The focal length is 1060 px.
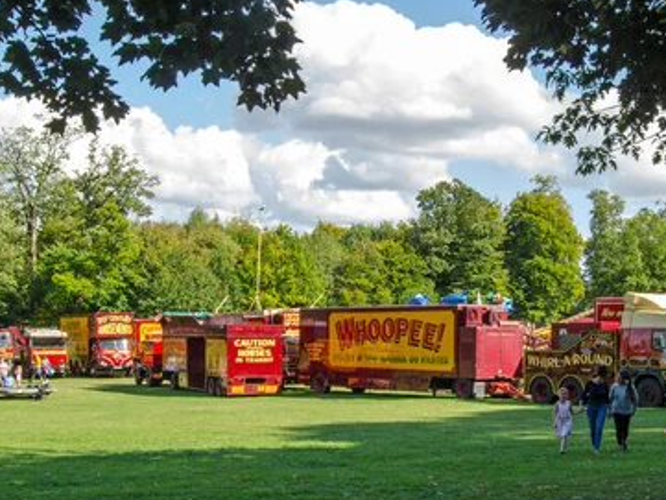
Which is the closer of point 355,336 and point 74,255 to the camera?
point 355,336

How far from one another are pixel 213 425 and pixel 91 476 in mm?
10849

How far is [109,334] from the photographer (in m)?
59.4

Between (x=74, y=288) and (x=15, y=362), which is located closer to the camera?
(x=15, y=362)

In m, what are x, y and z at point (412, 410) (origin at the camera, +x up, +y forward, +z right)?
(-4.84, 31.76, 2.39)

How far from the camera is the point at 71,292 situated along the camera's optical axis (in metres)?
76.5

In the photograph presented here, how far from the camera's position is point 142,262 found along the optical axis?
263 ft

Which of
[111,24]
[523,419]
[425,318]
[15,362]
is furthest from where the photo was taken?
[15,362]

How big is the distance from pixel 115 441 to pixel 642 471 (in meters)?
11.2

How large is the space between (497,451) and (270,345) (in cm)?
2318

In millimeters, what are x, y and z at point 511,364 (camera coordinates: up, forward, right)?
(-4145, 37903, 6472)

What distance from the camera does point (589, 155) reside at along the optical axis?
548 inches

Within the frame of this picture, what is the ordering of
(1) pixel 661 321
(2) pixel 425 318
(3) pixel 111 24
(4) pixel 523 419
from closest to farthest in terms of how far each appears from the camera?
(3) pixel 111 24 < (4) pixel 523 419 < (1) pixel 661 321 < (2) pixel 425 318

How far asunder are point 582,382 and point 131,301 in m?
50.2

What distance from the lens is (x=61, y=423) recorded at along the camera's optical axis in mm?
27596

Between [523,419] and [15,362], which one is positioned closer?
[523,419]

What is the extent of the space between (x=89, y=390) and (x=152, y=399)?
26.1 ft

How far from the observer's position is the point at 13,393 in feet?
131

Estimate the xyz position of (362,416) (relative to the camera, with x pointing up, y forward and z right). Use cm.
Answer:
(-465, 2962, 83)

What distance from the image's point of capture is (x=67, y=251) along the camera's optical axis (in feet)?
255

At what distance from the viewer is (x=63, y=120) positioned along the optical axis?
389 inches

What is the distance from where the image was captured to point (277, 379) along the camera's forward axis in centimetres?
4200

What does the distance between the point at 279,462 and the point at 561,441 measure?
5.09 m
